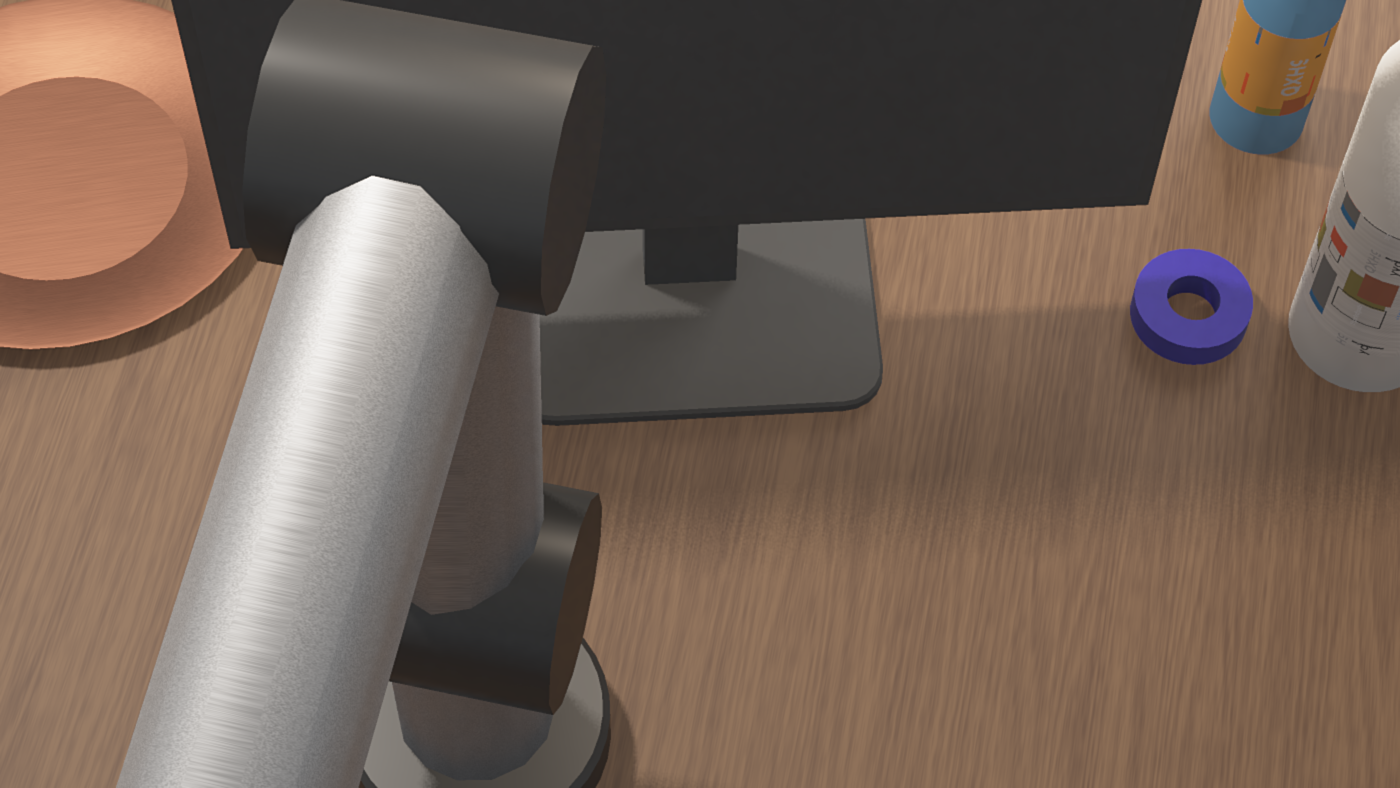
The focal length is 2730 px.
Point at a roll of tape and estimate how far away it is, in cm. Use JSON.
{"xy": [1180, 330], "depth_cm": 162.0}
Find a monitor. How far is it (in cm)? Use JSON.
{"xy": [777, 152], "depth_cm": 152.0}
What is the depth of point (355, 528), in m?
0.993
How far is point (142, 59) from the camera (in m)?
1.727
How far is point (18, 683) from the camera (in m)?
1.513
